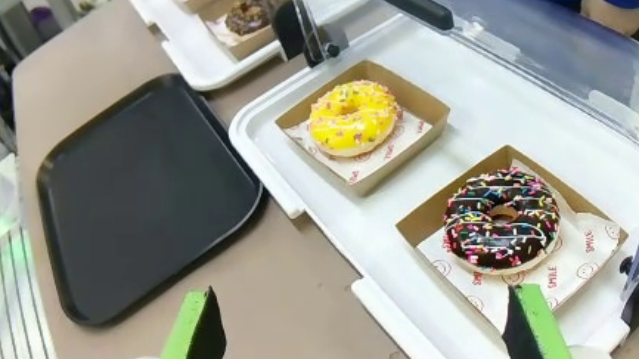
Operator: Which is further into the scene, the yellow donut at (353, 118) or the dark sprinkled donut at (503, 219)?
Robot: The yellow donut.
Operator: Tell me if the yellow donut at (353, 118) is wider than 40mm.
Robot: Yes.
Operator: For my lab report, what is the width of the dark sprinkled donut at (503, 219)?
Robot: 92mm.
